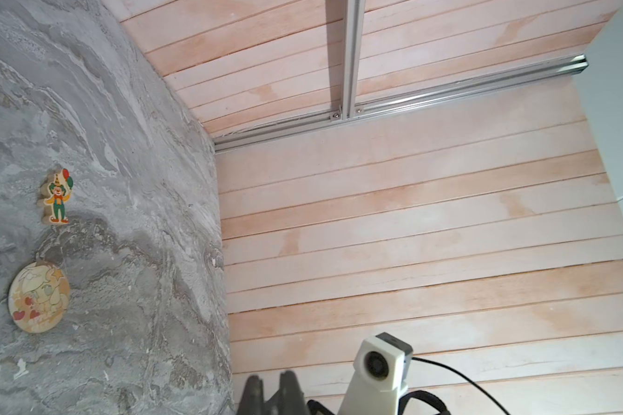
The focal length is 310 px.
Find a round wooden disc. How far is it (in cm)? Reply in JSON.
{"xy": [39, 289], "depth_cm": 27.2}
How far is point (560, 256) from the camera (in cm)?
71.1
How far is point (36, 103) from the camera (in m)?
0.310
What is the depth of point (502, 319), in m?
0.709
